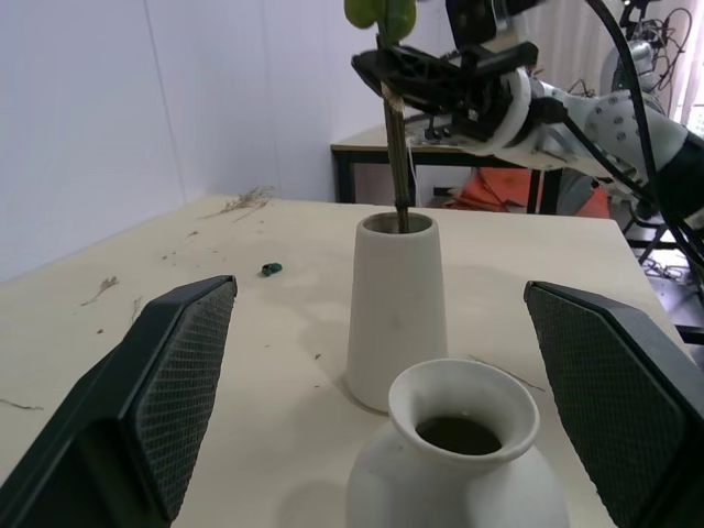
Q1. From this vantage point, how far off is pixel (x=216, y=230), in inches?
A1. Roughly 28.3 in from the viewpoint.

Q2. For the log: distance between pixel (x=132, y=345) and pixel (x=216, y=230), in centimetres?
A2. That's roughly 68.2 cm.

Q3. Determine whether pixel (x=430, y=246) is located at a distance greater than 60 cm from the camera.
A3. No

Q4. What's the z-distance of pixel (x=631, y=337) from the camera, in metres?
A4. Somewhere near 0.069 m.

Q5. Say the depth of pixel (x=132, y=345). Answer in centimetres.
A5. About 6.8 cm from the camera.

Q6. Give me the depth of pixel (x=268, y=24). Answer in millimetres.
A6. Estimated at 977 mm.

